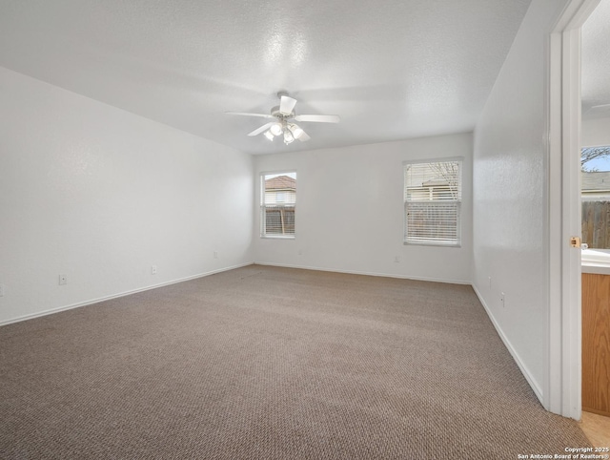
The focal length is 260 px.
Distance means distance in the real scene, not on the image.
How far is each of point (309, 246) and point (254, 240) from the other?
1.45 meters

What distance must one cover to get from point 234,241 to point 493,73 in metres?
4.93

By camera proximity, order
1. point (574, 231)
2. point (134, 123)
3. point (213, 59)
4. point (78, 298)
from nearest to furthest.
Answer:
point (574, 231) → point (213, 59) → point (78, 298) → point (134, 123)

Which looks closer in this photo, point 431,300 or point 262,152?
point 431,300

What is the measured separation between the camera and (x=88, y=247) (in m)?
3.25

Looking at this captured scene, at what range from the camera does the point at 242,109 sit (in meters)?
3.47

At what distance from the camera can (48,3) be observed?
1771mm

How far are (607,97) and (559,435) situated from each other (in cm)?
323

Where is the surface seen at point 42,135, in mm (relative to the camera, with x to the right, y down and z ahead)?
(-2857, -1032, 2836)

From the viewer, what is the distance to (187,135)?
4508 mm

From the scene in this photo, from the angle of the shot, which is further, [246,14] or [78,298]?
[78,298]

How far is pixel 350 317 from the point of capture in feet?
9.50

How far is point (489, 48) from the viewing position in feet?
7.17

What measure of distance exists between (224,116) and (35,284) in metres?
2.98

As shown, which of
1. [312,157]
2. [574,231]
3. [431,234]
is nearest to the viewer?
[574,231]

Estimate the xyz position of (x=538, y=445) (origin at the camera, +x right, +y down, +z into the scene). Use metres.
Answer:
(1.10, 1.01, 1.22)

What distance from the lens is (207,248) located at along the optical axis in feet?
16.4

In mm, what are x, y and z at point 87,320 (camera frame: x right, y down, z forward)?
(-2300, 951, 2752)

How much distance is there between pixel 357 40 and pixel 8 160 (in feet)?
11.6

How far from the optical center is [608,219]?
8.57 feet

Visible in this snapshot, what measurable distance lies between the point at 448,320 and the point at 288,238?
12.2 ft

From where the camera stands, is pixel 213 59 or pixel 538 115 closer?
pixel 538 115

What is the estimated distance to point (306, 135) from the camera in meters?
3.58
